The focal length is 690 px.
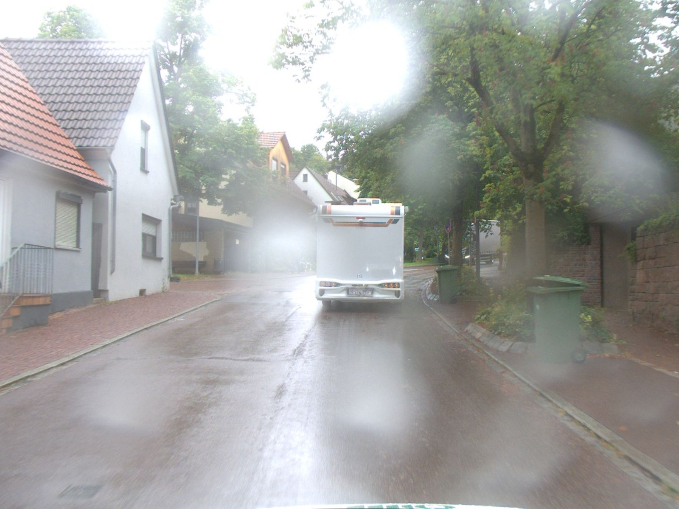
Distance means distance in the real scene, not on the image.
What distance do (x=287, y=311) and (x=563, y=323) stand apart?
879 cm

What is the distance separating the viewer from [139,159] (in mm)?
19776

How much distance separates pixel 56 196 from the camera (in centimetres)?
1470

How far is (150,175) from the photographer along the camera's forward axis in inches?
817

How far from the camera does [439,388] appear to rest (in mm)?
7707

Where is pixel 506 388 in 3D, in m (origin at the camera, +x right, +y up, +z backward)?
(1.92, -1.47, -7.83)

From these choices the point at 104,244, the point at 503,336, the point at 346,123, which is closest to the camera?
the point at 503,336

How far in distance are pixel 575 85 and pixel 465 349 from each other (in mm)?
4267

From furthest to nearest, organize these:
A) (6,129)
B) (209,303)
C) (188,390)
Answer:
1. (209,303)
2. (6,129)
3. (188,390)

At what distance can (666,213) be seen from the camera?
12507mm

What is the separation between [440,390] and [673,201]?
317 inches

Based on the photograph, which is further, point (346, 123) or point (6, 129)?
point (346, 123)

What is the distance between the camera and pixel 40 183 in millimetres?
14002

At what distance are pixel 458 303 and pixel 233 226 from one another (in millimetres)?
22345

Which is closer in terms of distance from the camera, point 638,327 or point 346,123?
point 638,327

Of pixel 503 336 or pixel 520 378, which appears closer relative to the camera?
pixel 520 378

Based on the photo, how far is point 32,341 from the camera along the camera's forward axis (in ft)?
36.4

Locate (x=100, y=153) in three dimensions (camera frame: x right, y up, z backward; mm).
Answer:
(-5983, 2420, -17427)

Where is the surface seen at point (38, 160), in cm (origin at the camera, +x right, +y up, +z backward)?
(-581, 173, -1348)

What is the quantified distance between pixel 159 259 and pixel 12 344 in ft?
36.2

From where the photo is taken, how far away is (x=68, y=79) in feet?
62.8

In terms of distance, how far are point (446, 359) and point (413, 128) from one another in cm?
1277

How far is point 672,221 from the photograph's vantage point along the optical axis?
39.9ft
